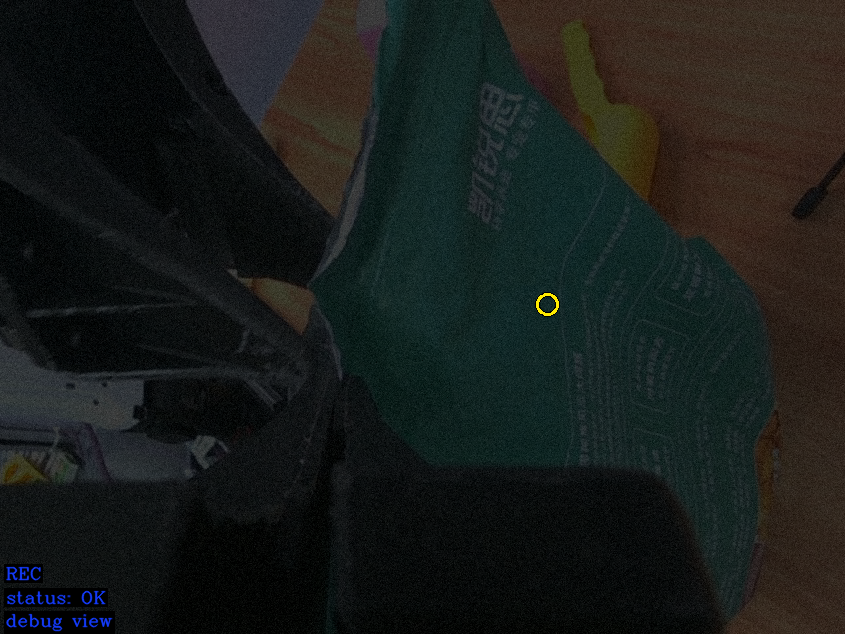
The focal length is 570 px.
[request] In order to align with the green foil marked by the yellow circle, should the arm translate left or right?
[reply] Pretty sure it's right.
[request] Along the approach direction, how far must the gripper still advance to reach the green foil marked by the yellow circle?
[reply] 1.4 inches more.
